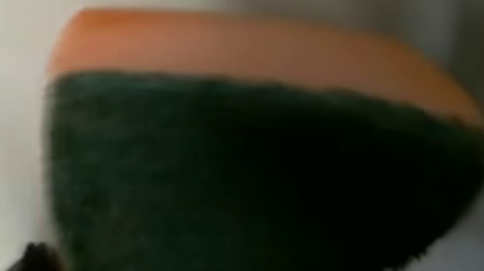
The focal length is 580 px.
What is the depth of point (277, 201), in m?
0.07
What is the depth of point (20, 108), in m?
0.09
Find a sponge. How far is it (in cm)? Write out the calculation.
Location: (270, 149)
Endpoints: (50, 203), (468, 203)
Size in pixels = 468 − 50 = 418 px
Actual size ≈ 5.2 cm
Depth = focal length × actual size / size in pixels = 580 × 5.2 / 418 = 7.2 cm
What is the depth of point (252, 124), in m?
0.07
